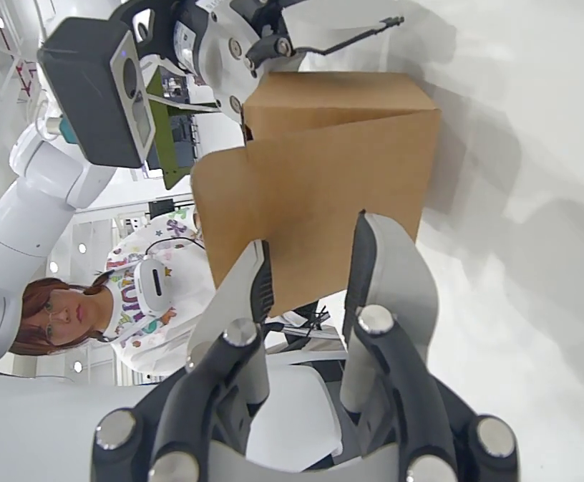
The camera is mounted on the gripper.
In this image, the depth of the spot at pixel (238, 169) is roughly 120 mm.
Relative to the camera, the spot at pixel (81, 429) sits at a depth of 403 mm.
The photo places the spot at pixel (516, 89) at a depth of 127 mm.
